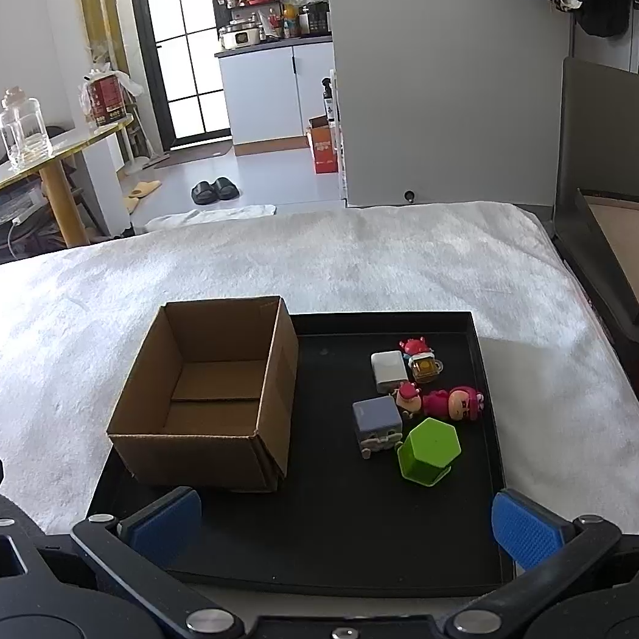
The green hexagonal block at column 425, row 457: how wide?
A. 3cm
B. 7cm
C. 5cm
C. 5cm
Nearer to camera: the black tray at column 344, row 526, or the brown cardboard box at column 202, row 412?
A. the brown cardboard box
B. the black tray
B. the black tray
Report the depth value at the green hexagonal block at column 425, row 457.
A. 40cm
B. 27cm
A. 40cm
